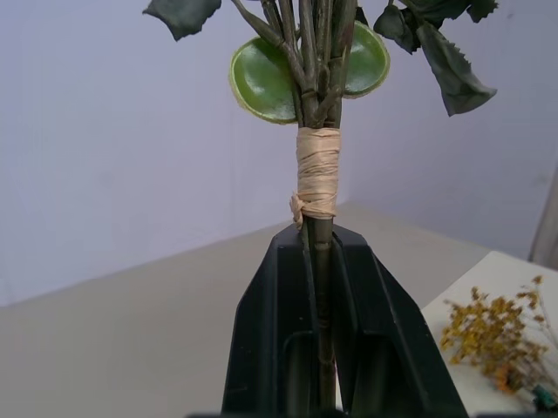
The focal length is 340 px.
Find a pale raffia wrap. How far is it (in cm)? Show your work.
Location: (317, 172)
Endpoints: (315, 218), (319, 129)
Size in pixels = √((319 - 315)² + (218 - 129)²) = 89 px
Physical size ≈ 2.3 cm
Depth = focal length × physical size / size in pixels = 340 × 2.3 / 89 = 8.8 cm
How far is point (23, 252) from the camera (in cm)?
46.0
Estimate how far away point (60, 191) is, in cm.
47.1
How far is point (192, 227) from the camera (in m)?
0.641
